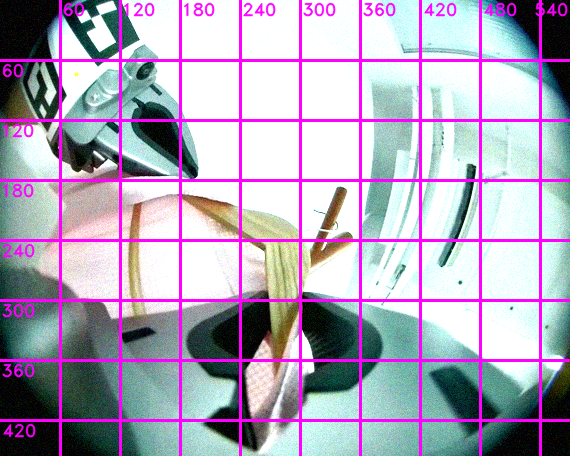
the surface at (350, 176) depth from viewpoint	573 mm
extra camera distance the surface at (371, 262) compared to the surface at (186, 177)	947 mm
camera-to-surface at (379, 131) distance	652 mm
